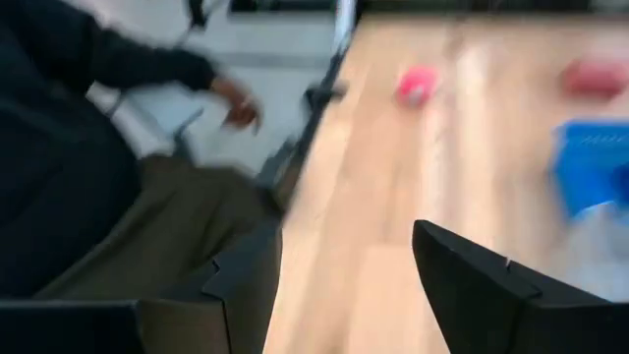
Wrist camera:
Tell me if the point at 396,37 is beyond 400 mm from the camera. Yes or no?
Answer: yes
Tell me if the point at 433,298 is beyond 200 mm from the camera. Yes or no?
Answer: no
Tell me if the point at 494,182 is beyond 100 mm from the camera. Yes or no?
Answer: yes
Tell me if the point at 578,190 is beyond 600 mm from the camera. Yes or no?
Answer: no
